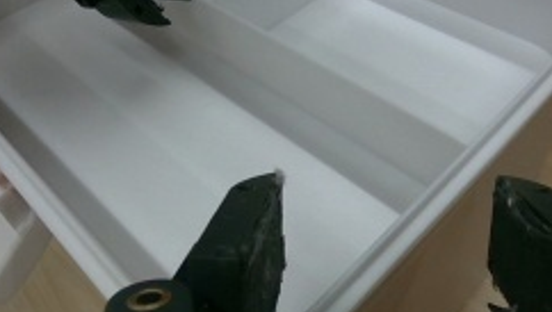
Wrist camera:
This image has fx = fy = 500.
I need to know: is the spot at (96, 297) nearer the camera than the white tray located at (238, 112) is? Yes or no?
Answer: no
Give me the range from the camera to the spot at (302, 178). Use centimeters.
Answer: 15.7 cm
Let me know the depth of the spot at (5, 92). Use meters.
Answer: 0.202 m
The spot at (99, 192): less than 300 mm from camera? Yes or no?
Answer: yes
